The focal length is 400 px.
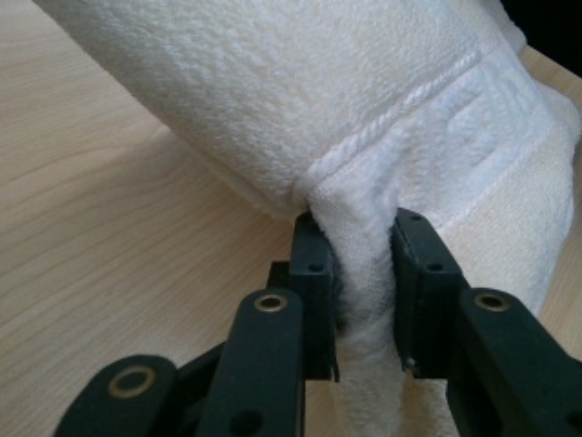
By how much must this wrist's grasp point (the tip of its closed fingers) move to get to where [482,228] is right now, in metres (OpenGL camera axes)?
(0.044, 0.004, -0.010)

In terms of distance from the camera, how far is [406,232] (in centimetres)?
8.9

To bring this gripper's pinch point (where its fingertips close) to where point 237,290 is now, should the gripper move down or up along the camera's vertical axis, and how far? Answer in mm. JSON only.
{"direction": "down", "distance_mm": 23}

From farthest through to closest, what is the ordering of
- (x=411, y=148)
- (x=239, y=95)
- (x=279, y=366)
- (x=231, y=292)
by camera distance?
(x=231, y=292) > (x=411, y=148) > (x=239, y=95) > (x=279, y=366)

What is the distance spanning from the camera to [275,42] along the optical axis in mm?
87

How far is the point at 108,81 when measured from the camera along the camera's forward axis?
231mm

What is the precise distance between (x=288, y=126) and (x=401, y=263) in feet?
0.128

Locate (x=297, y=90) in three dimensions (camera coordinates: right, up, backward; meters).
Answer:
(0.002, 0.029, -0.088)

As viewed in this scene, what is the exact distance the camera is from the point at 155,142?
0.210 m

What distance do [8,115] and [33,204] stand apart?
0.058 m

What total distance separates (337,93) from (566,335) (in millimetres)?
179

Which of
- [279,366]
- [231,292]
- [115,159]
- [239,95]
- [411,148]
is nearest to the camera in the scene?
[279,366]

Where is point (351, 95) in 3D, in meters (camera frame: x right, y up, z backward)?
(0.015, 0.030, -0.095)

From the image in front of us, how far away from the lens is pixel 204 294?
6.64 inches

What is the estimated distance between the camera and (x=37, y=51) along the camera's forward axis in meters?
0.233

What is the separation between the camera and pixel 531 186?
14.1cm

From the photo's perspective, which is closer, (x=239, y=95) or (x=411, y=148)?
(x=239, y=95)

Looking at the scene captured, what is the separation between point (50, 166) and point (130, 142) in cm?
3.7

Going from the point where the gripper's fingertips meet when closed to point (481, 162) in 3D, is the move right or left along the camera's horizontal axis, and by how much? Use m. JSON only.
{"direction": "right", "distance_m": 0.048}

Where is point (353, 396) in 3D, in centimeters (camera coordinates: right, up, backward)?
(1.4, -4.1, -8.9)

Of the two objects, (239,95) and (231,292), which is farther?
(231,292)

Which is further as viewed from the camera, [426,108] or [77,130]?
[77,130]

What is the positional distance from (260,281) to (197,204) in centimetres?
5.0

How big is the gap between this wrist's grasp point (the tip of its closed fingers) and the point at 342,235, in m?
0.024

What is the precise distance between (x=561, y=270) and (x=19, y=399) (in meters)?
0.253

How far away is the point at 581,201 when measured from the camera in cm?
24.4

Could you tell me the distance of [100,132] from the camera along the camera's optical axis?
209 mm
